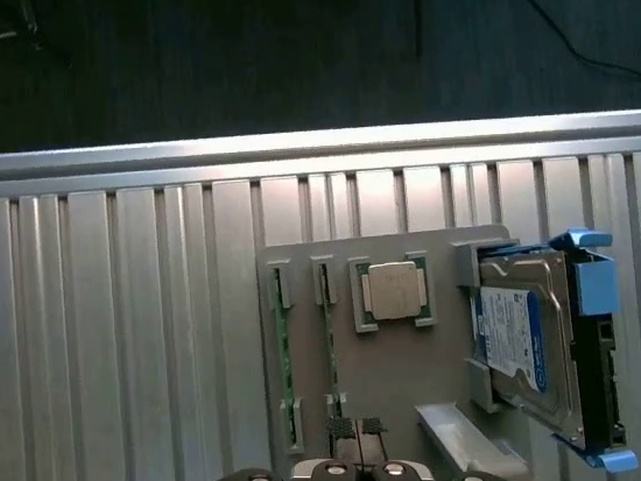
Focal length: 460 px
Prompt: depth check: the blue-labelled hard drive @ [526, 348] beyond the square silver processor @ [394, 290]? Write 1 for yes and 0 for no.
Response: 0

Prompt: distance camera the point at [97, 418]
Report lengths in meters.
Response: It's about 0.369 meters away.

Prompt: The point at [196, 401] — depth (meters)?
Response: 0.370 meters, roughly.

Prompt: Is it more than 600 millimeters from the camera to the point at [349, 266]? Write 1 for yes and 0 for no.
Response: 0

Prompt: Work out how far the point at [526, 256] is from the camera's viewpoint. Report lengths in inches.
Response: Roughly 10.3 inches from the viewpoint.

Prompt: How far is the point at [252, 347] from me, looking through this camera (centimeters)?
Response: It's about 37.2 centimeters away.

